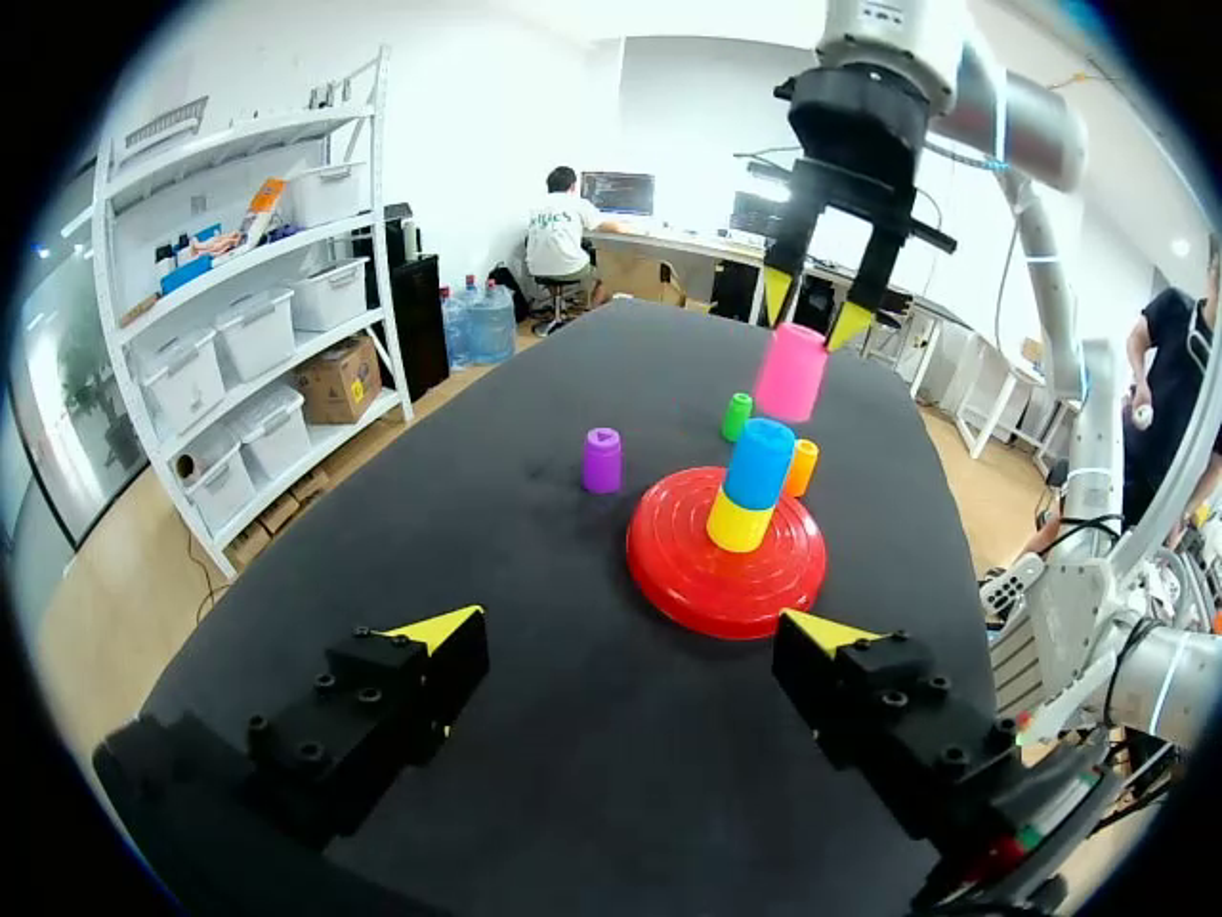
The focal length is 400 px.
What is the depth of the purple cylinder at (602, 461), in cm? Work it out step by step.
True span ≈ 5.9 cm
Endpoints: (602, 428), (602, 491)
Apparent span = 491 − 428 = 63 px
Distance = focal length × true span / apparent span = 400 × 5.9 / 63 = 37.5 cm
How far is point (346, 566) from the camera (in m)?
0.274
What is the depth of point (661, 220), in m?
2.846
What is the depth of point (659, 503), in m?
0.339
